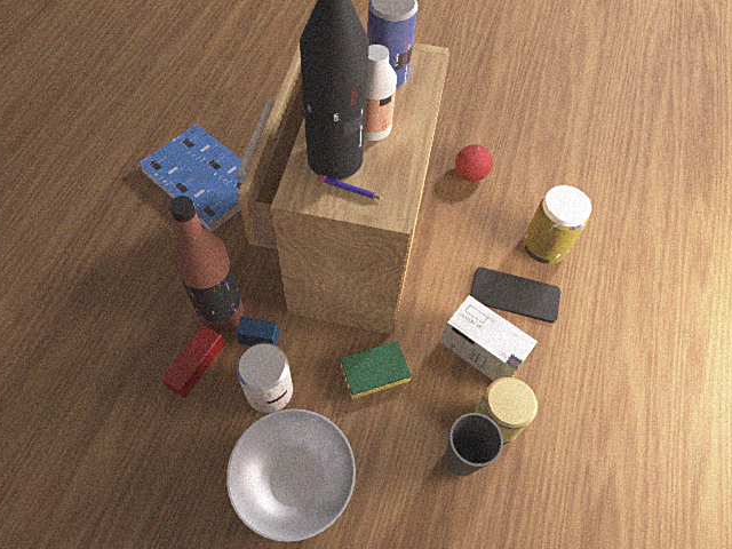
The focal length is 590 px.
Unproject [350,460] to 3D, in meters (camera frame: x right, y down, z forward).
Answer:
(-0.022, 0.263, 0.835)

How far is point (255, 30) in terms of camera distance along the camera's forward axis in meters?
1.384

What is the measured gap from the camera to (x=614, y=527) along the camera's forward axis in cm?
85.7

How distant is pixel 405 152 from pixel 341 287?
225 mm

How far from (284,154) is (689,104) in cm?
95.3

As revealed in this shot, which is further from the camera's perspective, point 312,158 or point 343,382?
point 343,382

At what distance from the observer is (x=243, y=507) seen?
809mm

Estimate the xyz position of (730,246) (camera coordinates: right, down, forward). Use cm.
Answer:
(68.9, -5.3, 112.1)

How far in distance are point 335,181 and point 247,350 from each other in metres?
0.281

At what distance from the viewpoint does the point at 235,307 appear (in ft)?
3.126

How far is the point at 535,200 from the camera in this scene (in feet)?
3.801

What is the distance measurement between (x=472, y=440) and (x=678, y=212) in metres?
0.646

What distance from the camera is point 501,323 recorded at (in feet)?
3.059

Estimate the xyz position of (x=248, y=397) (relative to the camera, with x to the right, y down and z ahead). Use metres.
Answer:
(-0.176, 0.184, 0.880)

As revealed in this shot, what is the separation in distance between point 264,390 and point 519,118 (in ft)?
2.684

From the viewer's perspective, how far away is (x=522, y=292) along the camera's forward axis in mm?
1042

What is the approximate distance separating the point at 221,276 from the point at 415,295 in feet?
1.153

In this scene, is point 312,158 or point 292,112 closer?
point 312,158

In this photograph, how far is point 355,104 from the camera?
67.9cm

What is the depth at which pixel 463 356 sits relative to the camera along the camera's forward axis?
3.192ft
